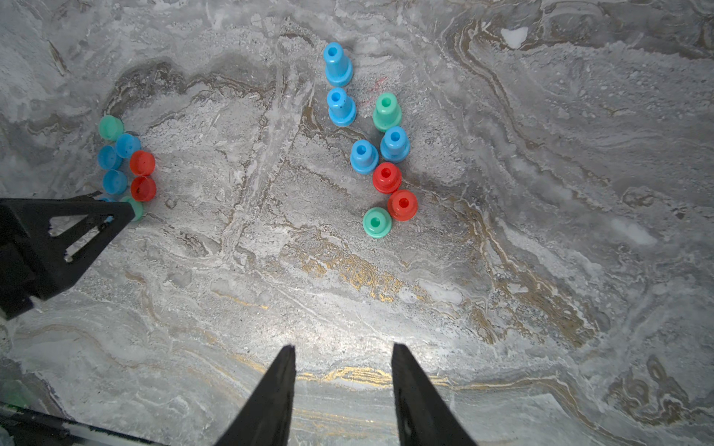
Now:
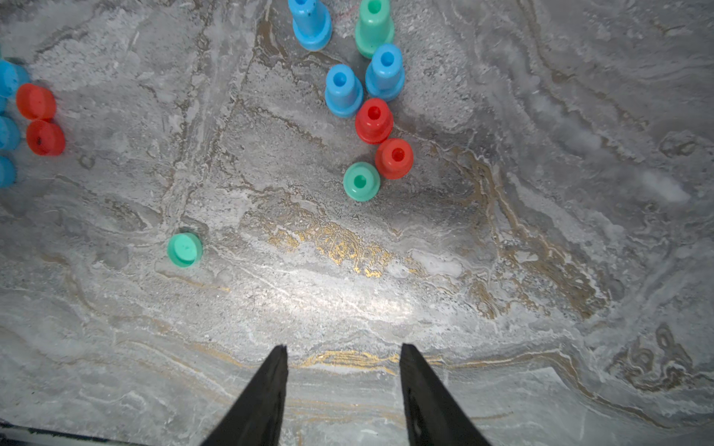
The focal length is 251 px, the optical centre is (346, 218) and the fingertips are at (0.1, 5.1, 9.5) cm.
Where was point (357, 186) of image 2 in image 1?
[373, 226]
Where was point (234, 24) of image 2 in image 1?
[286, 109]
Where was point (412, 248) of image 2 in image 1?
[419, 278]
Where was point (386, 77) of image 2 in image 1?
[395, 148]
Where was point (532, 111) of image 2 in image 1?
[512, 170]
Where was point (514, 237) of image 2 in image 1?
[505, 271]
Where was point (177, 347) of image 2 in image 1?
[221, 357]
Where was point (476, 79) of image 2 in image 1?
[465, 146]
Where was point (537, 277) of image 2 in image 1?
[529, 307]
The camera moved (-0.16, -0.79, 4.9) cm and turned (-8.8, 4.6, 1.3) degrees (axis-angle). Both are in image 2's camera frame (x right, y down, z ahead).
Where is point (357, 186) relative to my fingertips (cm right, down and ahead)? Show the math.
Match in image 1: (373, 226)
Lens distortion: small
Corrected for the turn = (373, 226) rotated by (8.8, -4.6, -1.3) degrees = (353, 187)
Shift in x = 353 - 357 = -4 px, too small to triangulate
Depth ≈ 15.6 cm
Right of the camera ≈ 0.7 cm
Down from the camera ≈ -1.8 cm
Offset = (right, down, depth) - fingertips = (0.7, -1.8, 15.6) - (0.1, 5.1, 9.5) = (0.6, -6.9, 6.1) cm
If I closed now, would that point be between the fingertips? no
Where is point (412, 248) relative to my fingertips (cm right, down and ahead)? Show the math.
Match in image 1: (419, 278)
Lens distortion: small
Corrected for the turn = (419, 278) rotated by (8.8, -4.6, -1.3) degrees = (397, 236)
Shift in x = 397 - 412 = -15 px
Pixels from centre = 397 - 346 = 51 px
Depth = (focal length · move right - pixels from centre · move ahead) / shift = (251 · (-0.16) - 51 · 4.9) / (-15) = (-40.16 - 249.9) / (-15) = -290.06 / (-15) = 19.3 cm
Right of the camera = (x - centre x) · depth / focal length = (412 - 346) · 19.3 / 251 = 5.1 cm
Down from the camera = (y - centre y) · depth / focal length = (248 - 218) · 19.3 / 251 = 2.3 cm
Offset = (right, down, depth) - fingertips = (5.1, 2.3, 19.3) - (0.1, 5.1, 9.5) = (5.0, -2.8, 9.8) cm
If I closed now, would that point be between the fingertips? no
